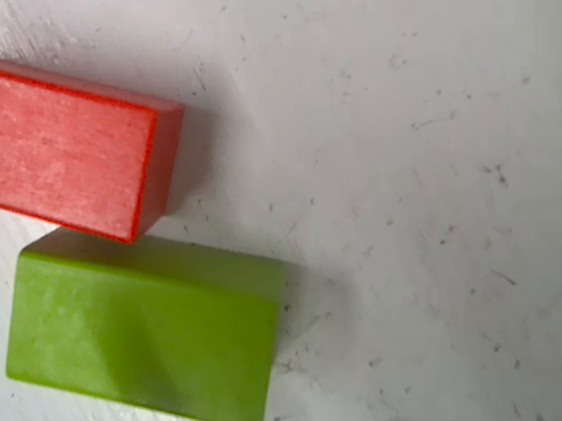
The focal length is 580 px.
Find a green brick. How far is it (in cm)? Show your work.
Location: (139, 323)
Opposite edges: (13, 296), (274, 348)
Size in the image = √((274 - 13)² + (348 - 296)²) = 266 px
Real size ≈ 6.1 cm
Depth = focal length × real size / size in the image = 580 × 6.1 / 266 = 13.3 cm
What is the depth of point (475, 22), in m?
0.143
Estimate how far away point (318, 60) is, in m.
0.148
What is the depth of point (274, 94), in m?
0.151
